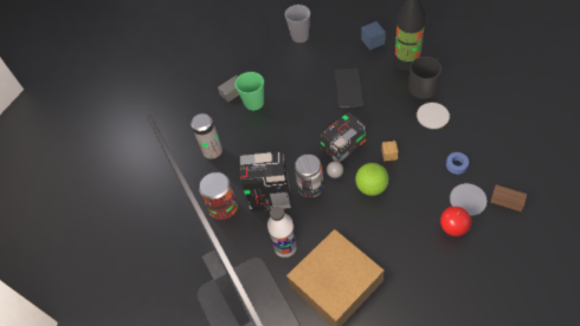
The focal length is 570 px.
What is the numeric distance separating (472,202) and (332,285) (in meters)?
0.427

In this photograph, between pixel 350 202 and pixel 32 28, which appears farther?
pixel 32 28

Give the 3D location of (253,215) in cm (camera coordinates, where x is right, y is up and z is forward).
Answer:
(-8.8, -13.2, 143.3)

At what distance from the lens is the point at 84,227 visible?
4.813 feet

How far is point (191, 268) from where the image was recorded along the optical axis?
4.500 feet

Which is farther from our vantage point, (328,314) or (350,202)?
(350,202)

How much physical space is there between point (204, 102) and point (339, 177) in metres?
0.470

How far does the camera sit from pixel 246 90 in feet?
5.345

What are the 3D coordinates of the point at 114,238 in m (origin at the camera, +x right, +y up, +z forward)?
(-0.425, -0.184, 1.441)

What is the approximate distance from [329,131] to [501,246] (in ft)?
1.691

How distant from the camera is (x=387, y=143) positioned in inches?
57.87

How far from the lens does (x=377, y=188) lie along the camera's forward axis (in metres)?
1.376

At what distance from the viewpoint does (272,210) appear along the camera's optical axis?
1.238m

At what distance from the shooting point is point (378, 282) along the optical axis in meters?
1.273

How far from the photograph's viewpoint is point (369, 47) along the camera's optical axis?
5.598 ft

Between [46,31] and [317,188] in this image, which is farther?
[46,31]

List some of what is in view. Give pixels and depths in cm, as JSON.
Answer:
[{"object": "cup", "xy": [251, 85], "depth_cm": 162.3}, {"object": "box", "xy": [265, 181], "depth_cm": 132.6}, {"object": "cube", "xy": [373, 36], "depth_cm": 167.3}, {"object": "block", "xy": [508, 197], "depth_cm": 134.8}]

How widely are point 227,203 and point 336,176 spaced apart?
282 millimetres
